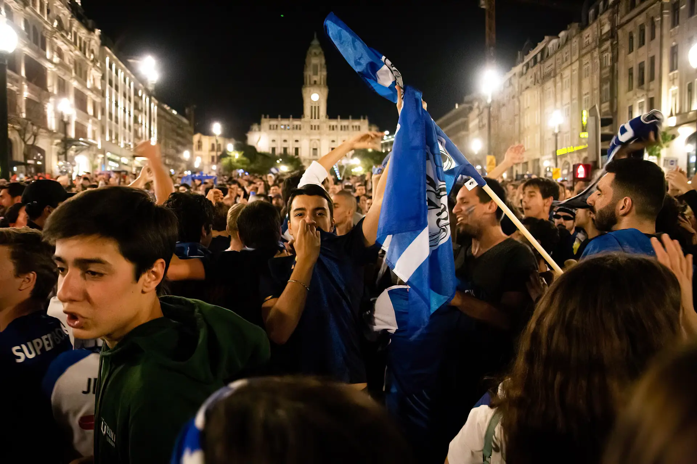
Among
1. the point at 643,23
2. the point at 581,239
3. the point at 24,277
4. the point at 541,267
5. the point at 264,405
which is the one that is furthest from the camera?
the point at 643,23

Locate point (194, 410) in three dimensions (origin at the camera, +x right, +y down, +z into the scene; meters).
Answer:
(-0.41, 0.48, 1.49)

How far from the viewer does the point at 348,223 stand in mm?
5574

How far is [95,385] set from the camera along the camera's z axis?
1923 mm

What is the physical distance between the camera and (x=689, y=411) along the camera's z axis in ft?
2.78

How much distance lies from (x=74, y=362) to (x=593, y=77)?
1962 inches

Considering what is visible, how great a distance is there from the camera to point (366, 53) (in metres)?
3.35

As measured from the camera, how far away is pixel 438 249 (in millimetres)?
3127

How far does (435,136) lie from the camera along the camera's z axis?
3.33 metres

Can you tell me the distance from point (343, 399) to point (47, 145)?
50.2 metres

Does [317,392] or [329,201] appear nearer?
[317,392]

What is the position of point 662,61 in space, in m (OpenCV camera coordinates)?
(19.98, -10.87, 35.19)

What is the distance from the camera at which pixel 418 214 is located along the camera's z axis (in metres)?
3.05

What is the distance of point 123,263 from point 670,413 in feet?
4.87

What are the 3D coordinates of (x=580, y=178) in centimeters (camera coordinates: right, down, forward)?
(462, -106, 1099)

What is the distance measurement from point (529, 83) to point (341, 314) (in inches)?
2426

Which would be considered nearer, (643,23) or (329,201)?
(329,201)

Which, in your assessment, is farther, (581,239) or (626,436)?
(581,239)

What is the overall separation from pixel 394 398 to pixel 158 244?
1.98 m

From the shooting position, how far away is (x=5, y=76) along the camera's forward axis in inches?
302

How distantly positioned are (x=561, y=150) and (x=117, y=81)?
53292mm

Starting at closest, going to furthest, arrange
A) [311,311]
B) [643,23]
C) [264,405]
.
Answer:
1. [264,405]
2. [311,311]
3. [643,23]

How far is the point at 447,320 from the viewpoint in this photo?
3.28m
